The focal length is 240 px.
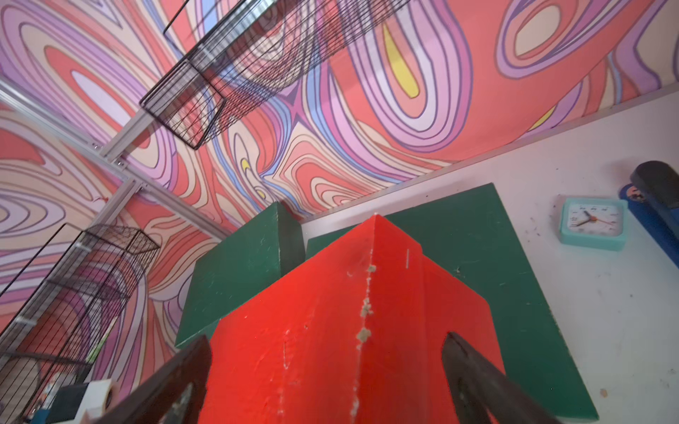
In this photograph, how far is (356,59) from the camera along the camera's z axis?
0.430m

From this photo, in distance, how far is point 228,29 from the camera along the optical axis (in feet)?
1.270

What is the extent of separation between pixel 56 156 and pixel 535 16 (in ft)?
3.248

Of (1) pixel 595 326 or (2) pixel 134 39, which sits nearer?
(1) pixel 595 326

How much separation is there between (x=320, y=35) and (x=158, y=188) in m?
0.621

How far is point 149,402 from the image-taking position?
64 millimetres

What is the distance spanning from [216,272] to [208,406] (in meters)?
0.484

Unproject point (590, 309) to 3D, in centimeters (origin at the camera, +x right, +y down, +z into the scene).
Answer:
(34.0, 11.8, 30.8)

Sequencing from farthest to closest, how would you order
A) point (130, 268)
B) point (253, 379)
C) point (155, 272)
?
1. point (155, 272)
2. point (130, 268)
3. point (253, 379)

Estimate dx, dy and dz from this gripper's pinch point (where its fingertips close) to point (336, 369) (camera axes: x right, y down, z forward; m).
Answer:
(0.003, 0.016, 0.012)

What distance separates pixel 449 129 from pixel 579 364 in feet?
1.323

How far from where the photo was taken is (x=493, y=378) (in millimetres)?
69

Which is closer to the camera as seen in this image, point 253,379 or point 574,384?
point 253,379

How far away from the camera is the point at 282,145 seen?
0.583 m

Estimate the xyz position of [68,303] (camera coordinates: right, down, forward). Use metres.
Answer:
(-0.548, 0.181, 0.500)

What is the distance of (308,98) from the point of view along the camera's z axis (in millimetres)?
492

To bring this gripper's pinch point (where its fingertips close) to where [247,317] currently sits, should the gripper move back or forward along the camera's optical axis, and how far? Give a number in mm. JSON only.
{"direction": "forward", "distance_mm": 150}

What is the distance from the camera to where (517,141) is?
49.7cm

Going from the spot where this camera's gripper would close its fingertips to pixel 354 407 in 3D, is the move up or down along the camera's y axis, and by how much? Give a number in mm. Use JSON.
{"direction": "down", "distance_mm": 18}

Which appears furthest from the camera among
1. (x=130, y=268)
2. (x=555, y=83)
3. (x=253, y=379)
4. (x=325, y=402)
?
(x=130, y=268)

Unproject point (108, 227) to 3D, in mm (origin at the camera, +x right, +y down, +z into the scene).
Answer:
(-553, 36, 598)

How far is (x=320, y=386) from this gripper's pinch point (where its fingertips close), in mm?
29

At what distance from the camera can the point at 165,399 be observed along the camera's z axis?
0.230 ft

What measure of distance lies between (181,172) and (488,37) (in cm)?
76.0

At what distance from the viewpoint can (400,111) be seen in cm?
49.0

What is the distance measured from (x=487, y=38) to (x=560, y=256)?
0.338 m
